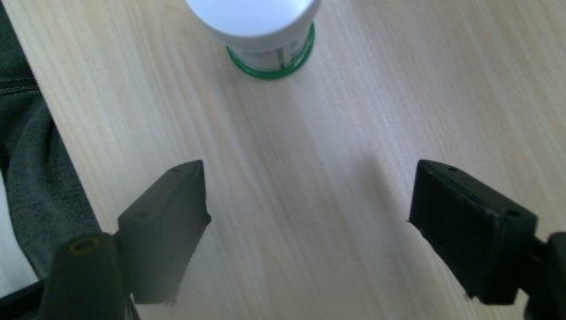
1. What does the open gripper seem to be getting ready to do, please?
Pick up the white-topped container
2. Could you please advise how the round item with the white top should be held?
Gently, by its sides
3. What distance is the point at column 401, row 90 from the camera at? No need to be exact. Reply in plain English.
Close to 129mm.
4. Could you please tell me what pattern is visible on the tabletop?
Light wood grain
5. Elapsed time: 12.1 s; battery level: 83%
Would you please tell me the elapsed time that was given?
The elapsed time is 12.1 s.
